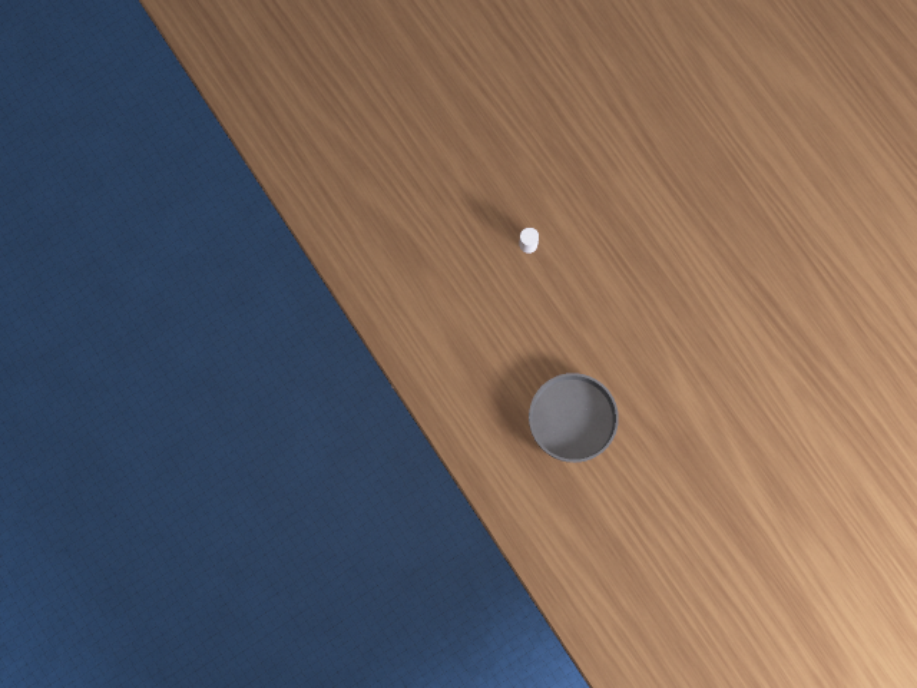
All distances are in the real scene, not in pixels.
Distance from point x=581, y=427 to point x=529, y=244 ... 18.4 centimetres
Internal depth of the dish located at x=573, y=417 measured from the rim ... 1.5 centimetres
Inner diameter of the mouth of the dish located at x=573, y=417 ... 8.0 centimetres
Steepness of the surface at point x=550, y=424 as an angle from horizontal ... 0°
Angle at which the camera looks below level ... 79°
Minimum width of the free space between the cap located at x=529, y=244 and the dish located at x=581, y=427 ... 12.9 centimetres
